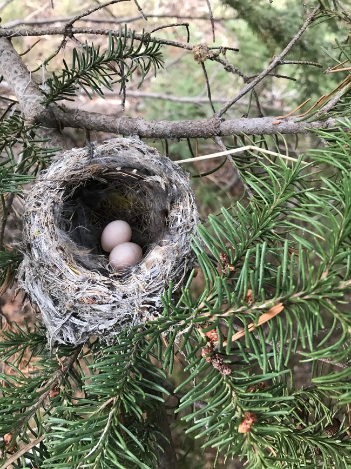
How far does the fir branch @ (187, 125) lie from the point of view of this shot?
Options: 9.1 cm | 38.8 cm | 18.8 cm
18.8 cm
Report the depth value at the surface at (291, 27).
Options: 23.3 cm | 13.6 cm
23.3 cm
Which object has the greater depth, the white egg @ (125, 256) or the surface at (96, 330)?
Options: the white egg @ (125, 256) | the surface at (96, 330)
the white egg @ (125, 256)
What's the range from the camera to the surface at (168, 172)?
Options: 10.7 cm | 37.8 cm | 71.0 cm | 20.1 cm
20.1 cm
Between the white egg @ (125, 256) and the fir branch @ (187, 125), what's the distance?
Options: 8.1 cm | 1.1 cm | 2.1 cm | 4.2 cm
8.1 cm
What is the depth value of the surface at (60, 296)?
Options: 18.6 cm | 31.4 cm
18.6 cm
